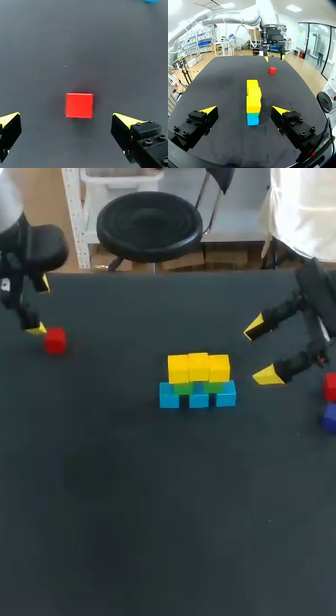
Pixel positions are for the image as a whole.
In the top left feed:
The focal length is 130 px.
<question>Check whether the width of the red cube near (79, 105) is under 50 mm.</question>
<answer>Yes.</answer>
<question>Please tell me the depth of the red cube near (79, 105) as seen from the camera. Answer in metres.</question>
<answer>~0.15 m.</answer>
